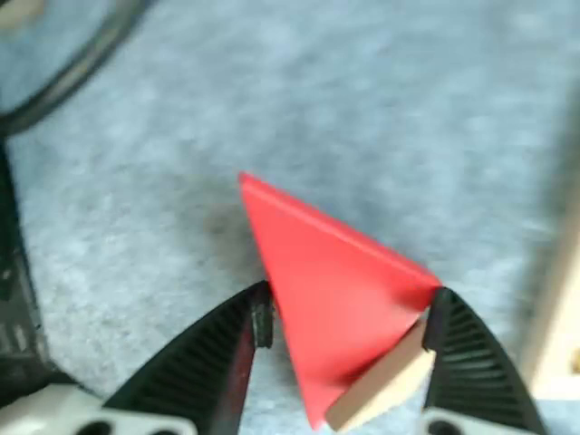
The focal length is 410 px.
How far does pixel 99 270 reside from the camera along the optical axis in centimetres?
12.5

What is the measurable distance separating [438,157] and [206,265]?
0.243 ft

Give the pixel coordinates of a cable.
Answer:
[72,63]

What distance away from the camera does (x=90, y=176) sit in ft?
0.372

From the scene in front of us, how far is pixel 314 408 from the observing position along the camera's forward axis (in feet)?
0.423

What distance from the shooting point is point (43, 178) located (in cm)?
11.3

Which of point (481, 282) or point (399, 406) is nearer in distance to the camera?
point (481, 282)

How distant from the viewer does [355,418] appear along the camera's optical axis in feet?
0.397

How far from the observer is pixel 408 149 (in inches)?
4.30

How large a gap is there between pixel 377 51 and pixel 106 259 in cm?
9.6

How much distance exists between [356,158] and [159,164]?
0.054 m

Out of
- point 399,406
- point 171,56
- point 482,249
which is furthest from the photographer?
point 399,406

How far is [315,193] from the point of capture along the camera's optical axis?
0.115m

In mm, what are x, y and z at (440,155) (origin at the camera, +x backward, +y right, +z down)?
(-110, 38, -17)

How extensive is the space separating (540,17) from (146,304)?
133 millimetres

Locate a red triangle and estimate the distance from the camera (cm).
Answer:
(326, 272), 10.5 cm

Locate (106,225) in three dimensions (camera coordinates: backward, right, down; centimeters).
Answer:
(-11.9, -5.6, 0.2)

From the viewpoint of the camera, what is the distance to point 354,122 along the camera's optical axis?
0.349 ft

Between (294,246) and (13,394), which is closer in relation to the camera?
(294,246)
